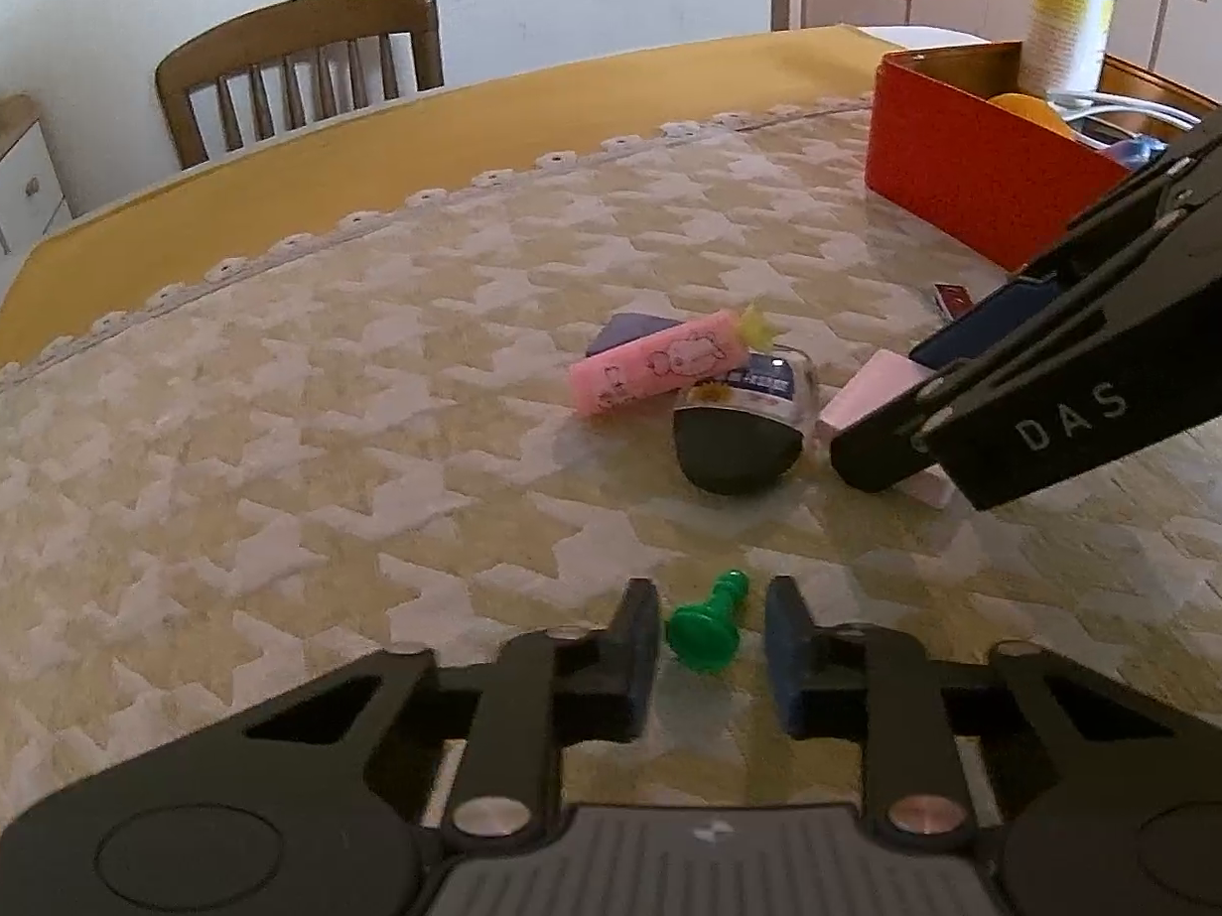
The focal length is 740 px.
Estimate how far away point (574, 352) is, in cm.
24.4
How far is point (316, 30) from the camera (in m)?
0.816
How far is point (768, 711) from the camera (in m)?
0.153
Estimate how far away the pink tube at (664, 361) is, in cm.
21.4
